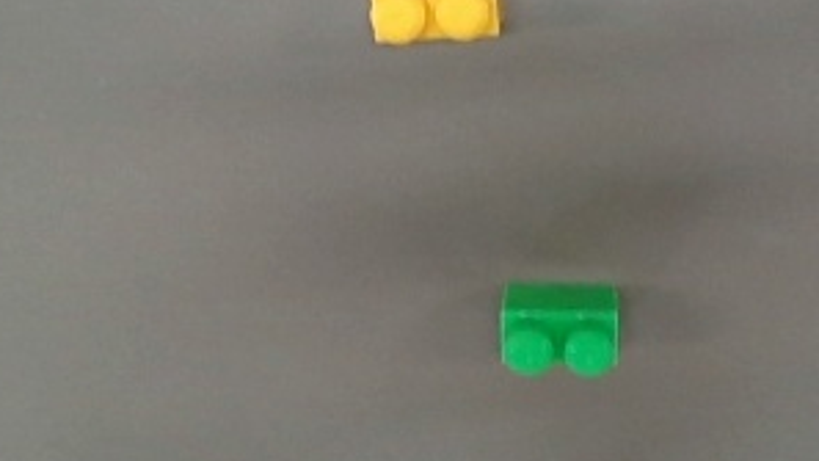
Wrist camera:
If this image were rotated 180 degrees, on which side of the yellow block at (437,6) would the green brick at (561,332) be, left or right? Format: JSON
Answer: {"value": "left"}
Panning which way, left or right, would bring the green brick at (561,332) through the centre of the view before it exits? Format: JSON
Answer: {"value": "right"}
